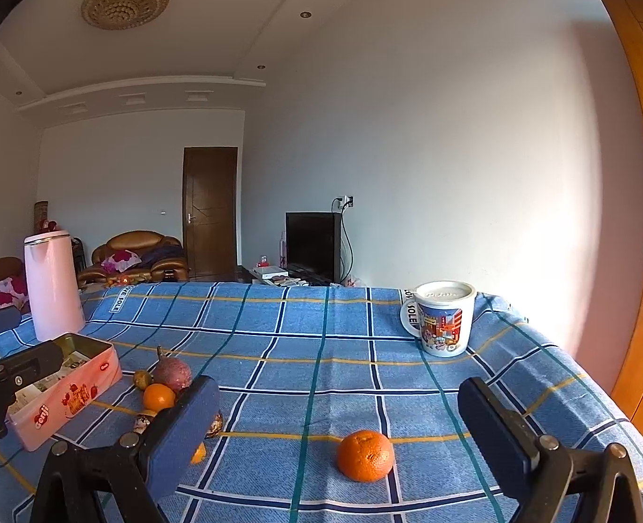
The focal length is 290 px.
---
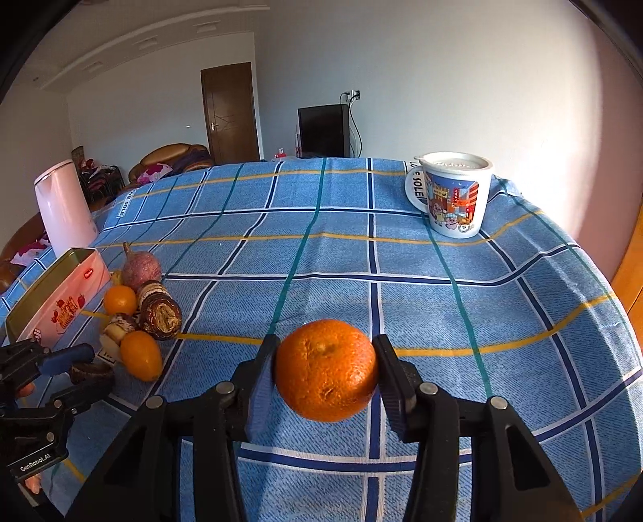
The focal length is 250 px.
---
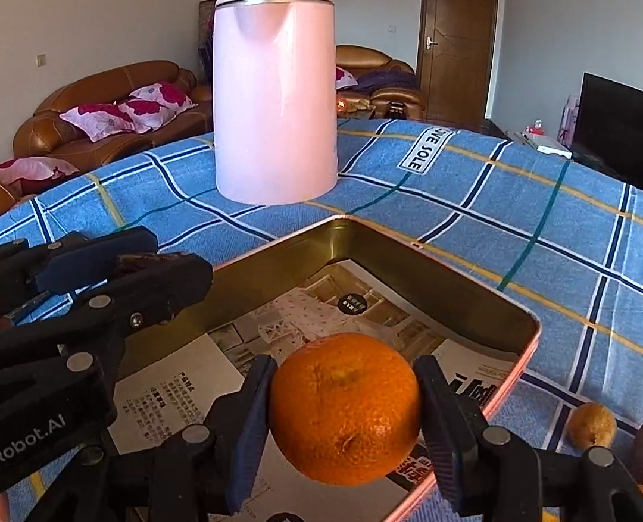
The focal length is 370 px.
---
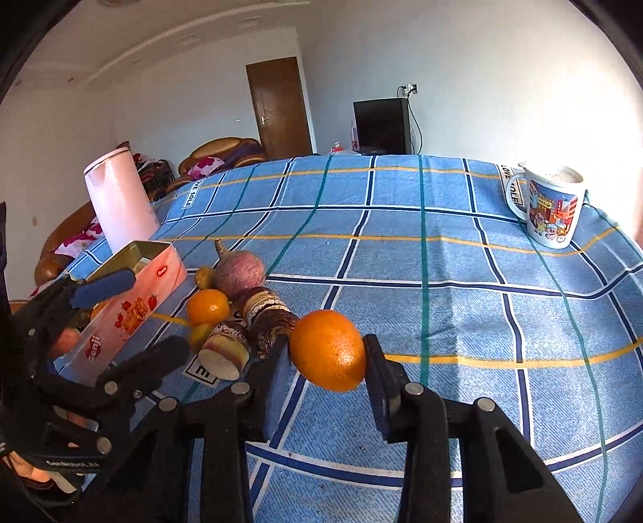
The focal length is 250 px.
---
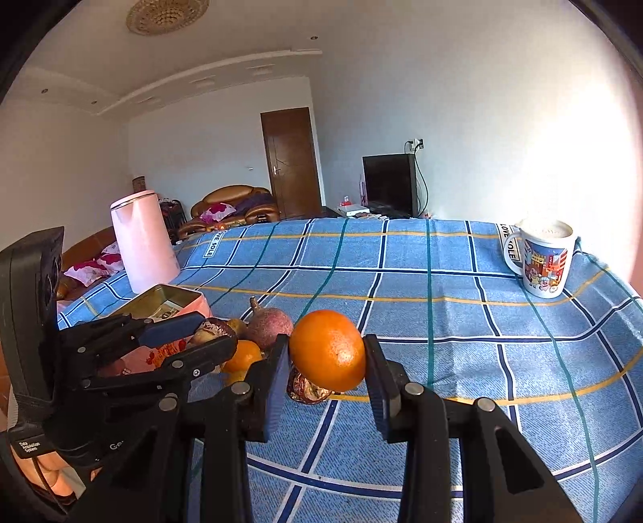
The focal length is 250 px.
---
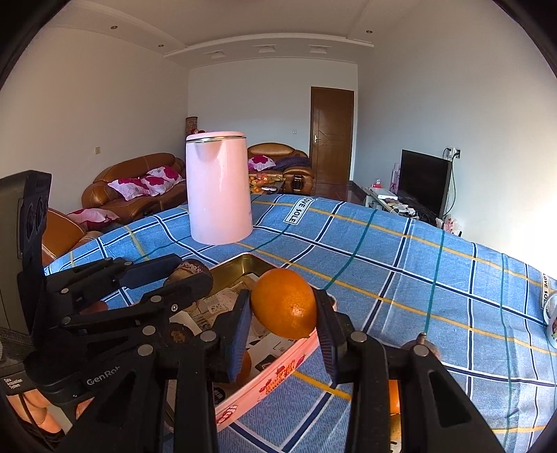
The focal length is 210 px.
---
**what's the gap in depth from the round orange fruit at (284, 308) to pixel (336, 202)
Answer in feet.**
1.2

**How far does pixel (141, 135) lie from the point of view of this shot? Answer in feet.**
8.5

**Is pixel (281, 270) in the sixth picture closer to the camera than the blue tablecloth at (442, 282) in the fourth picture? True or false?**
true

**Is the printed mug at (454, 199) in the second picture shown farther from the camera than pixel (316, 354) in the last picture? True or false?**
true

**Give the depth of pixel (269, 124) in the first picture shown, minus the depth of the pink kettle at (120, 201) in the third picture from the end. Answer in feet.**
9.5

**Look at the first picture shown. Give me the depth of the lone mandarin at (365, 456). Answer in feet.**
0.6

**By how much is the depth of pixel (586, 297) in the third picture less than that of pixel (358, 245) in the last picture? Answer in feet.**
0.5

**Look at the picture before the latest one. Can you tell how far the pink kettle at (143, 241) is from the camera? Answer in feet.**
1.4

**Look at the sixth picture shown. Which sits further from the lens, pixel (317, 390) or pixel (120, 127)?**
pixel (120, 127)

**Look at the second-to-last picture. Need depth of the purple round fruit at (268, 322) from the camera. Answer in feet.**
0.8

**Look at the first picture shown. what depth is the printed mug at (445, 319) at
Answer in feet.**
1.2

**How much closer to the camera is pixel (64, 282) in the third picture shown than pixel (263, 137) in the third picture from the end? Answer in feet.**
11.9

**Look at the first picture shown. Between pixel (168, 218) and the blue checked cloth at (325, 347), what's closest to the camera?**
blue checked cloth at (325, 347)

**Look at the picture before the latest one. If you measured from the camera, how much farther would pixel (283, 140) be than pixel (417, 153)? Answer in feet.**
7.9

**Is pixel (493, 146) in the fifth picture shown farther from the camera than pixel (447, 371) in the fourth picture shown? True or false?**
true

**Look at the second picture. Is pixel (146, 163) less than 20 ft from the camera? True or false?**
true

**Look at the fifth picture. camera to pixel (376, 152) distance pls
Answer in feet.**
7.0

